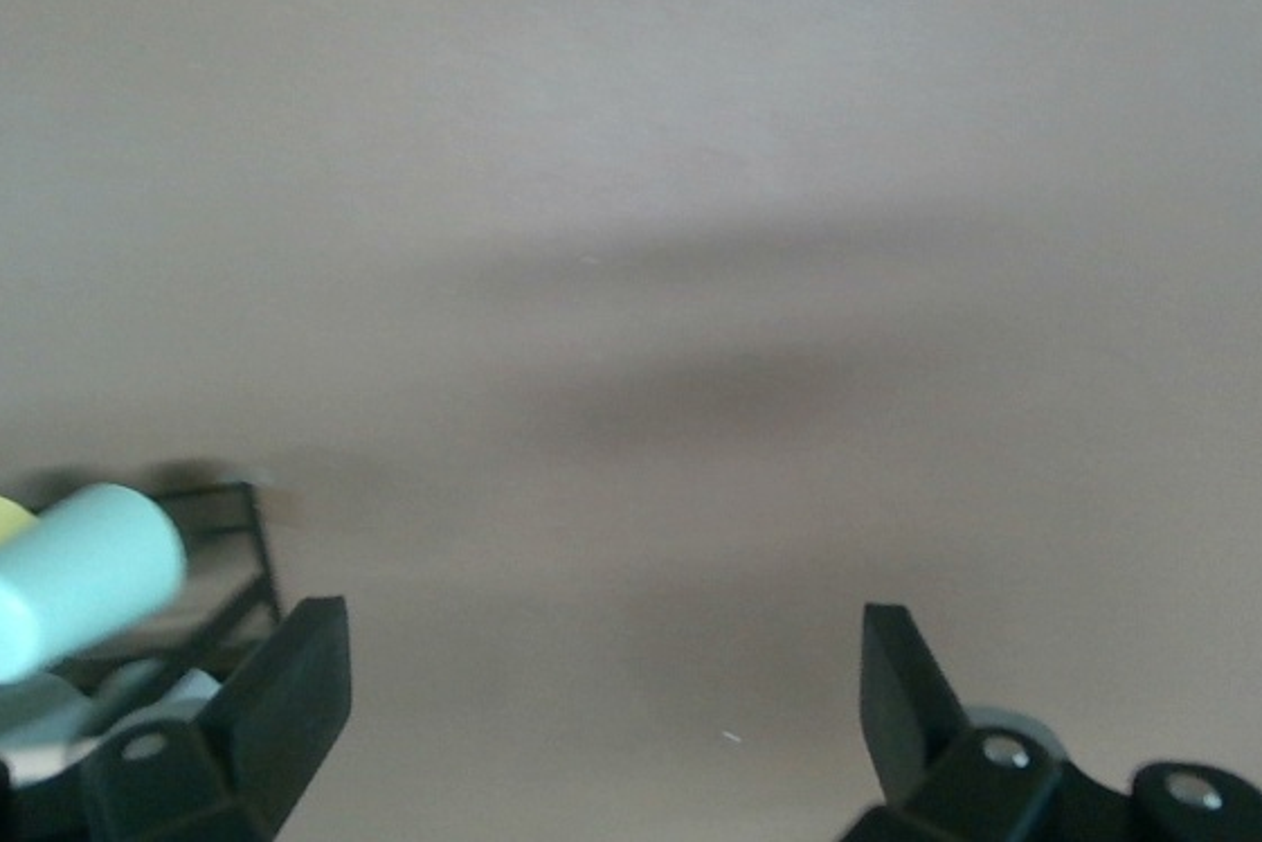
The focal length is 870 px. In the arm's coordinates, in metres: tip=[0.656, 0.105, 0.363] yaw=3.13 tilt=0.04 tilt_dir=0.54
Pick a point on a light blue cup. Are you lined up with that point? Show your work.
Light blue cup: pixel (97, 561)
Where the gripper would land: (670, 320)
Error right in the image ~ -0.289 m
Error up in the image ~ -0.104 m
Image right, in the arm's axes = (cos(yaw), sin(yaw)) = (cos(3.13), sin(3.13)) = (-1.000, 0.012)
Image up, in the arm's axes = (-sin(yaw), cos(yaw)) = (-0.012, -1.000)
Move = error right * image right + error up * image up = -0.289 * (-1.000, 0.012) + (-0.104) * (-0.012, -1.000) = (0.290, 0.101) m
New position = tip + move = (0.656, 0.105) + (0.290, 0.101) = (0.946, 0.206) m
Length of the move = sqrt(0.290**2 + 0.101**2) = 0.307 m
Lined up (within 0.02 m)? 0.307 >= 0.02, so no
